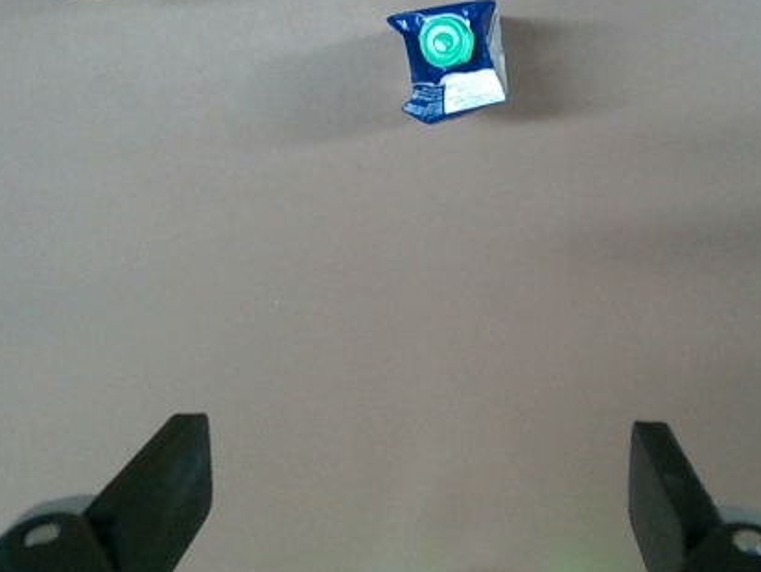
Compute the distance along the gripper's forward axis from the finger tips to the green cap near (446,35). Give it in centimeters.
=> Approx. 29.3 centimeters.
